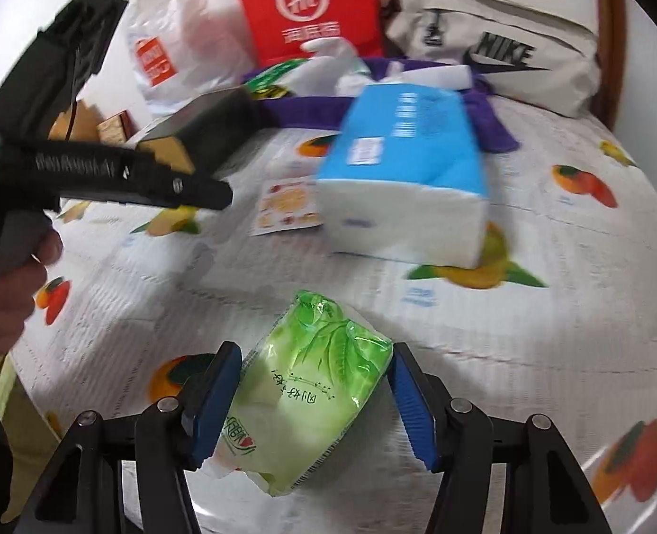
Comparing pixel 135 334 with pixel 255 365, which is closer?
pixel 255 365

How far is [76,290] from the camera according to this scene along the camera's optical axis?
200 millimetres

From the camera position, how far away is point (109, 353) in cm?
15.3

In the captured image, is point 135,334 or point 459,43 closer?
point 135,334

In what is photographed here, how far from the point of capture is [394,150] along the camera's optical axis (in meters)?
0.140

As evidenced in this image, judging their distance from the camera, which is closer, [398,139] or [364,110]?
[398,139]

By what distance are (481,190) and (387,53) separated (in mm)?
433

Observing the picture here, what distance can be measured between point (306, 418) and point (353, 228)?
0.101 meters

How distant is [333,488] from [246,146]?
31.9 centimetres

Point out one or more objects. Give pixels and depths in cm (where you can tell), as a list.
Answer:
- fruit-print tablecloth (545, 329): 12.3 cm
- white plastic bag (166, 45): 33.4 cm
- red bag (308, 7)
- purple fabric bin (308, 108): 28.0 cm
- beige Nike bag (498, 49)
- small fruit-print sachet (285, 206): 21.6 cm

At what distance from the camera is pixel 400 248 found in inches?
6.36

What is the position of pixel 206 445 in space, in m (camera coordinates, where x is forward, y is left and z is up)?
(0.066, 0.034, -0.050)

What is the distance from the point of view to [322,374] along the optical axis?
0.100m

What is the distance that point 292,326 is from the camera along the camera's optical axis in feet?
0.382

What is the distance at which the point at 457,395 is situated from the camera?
0.114m

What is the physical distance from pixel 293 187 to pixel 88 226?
27.1 cm

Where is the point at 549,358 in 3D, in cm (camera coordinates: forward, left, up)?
(11.3, -11.4, -4.6)

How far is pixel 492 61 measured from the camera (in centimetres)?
29.0
